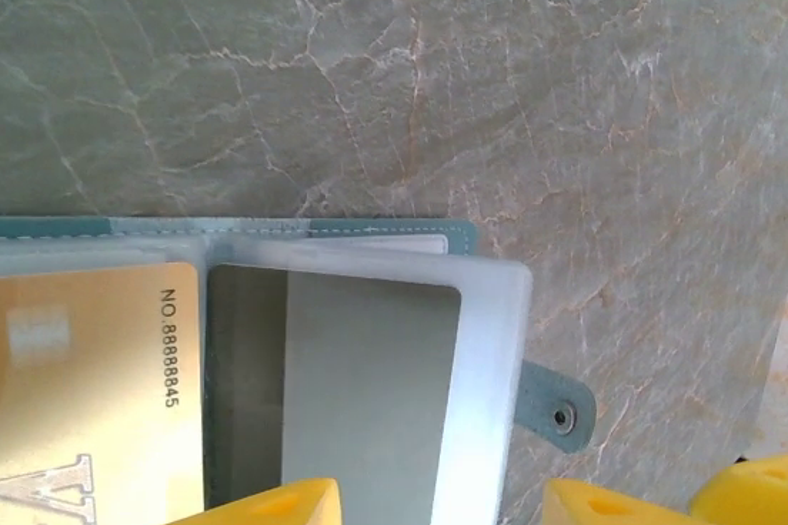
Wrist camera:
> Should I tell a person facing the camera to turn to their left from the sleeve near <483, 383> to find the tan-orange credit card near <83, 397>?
No
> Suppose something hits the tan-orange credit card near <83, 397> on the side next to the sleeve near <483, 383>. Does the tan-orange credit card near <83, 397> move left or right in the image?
Left
